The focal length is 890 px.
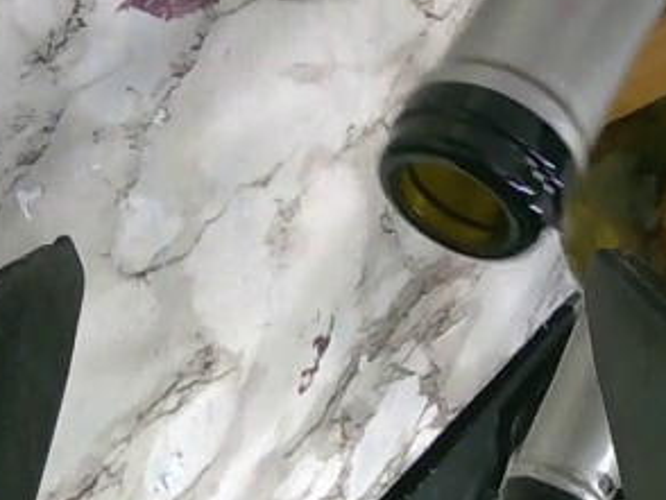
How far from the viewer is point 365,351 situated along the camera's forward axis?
30.9 centimetres

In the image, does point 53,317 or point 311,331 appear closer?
point 53,317

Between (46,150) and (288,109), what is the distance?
76mm

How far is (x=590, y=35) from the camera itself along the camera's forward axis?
0.436 ft

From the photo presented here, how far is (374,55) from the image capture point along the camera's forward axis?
0.257 m

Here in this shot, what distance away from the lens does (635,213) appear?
27.5 centimetres

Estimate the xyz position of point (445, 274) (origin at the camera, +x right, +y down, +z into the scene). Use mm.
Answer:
(44, 9, 349)

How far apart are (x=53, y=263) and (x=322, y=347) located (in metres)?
0.150

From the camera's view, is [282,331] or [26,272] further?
[282,331]

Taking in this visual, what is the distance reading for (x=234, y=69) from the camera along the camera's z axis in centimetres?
20.6

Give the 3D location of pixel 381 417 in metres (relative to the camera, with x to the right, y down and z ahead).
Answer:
(0.018, 0.061, 0.337)

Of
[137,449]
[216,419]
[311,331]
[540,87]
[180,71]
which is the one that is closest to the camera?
[540,87]

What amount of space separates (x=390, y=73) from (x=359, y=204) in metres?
0.042

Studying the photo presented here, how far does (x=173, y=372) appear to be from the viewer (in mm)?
221

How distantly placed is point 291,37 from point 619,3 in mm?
101

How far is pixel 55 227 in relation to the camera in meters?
0.175

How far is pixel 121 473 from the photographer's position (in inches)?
8.51

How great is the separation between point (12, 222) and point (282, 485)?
149 millimetres

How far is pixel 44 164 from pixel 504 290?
28.3cm

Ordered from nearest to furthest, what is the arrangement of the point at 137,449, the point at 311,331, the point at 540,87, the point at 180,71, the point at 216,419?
the point at 540,87 → the point at 180,71 → the point at 137,449 → the point at 216,419 → the point at 311,331

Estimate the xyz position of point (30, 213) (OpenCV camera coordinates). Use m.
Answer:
(-0.057, -0.007, 0.169)

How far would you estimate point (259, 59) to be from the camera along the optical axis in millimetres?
212

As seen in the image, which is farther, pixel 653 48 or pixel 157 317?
pixel 653 48
